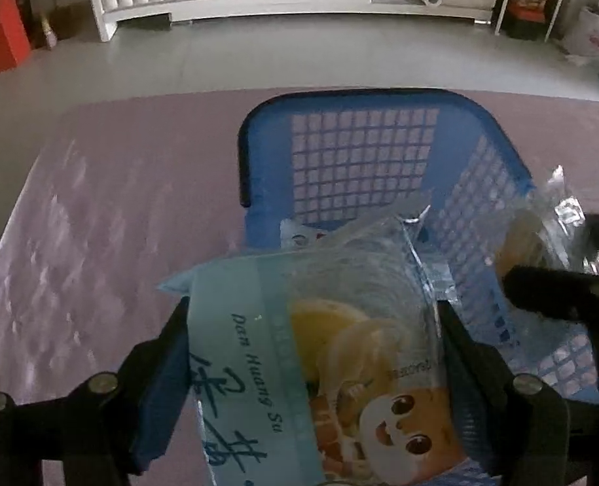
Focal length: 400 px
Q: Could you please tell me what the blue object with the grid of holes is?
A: A plastic basket
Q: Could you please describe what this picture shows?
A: A black gripper is holding a packaged snack over a blue container on a purplish surface, with a second wrapped item at the right.
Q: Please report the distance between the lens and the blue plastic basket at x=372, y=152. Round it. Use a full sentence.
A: Seen from the camera, the blue plastic basket at x=372, y=152 lies at a depth of 29 centimetres.
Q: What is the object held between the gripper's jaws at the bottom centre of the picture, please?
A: A packaged snack with a cartoon face
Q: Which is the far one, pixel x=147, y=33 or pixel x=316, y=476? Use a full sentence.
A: Between pixel x=147, y=33 and pixel x=316, y=476, the one lying at greater depth is pixel x=147, y=33.
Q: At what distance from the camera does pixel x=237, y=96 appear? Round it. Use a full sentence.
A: The distance from the camera to pixel x=237, y=96 comes out to 45 centimetres.
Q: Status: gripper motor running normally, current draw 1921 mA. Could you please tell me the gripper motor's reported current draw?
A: The gripper motor's reported current draw is 1921 mA.
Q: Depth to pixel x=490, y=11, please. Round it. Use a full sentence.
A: The camera is separated from pixel x=490, y=11 by 138 centimetres.
